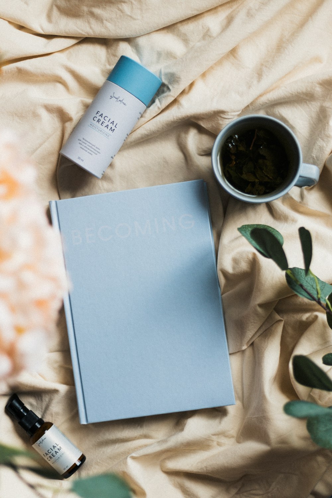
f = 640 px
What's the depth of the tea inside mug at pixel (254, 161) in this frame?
68 cm
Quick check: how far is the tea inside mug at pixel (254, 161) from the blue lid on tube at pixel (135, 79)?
15 cm
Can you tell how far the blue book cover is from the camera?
70 cm
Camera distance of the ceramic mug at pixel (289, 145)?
67 cm
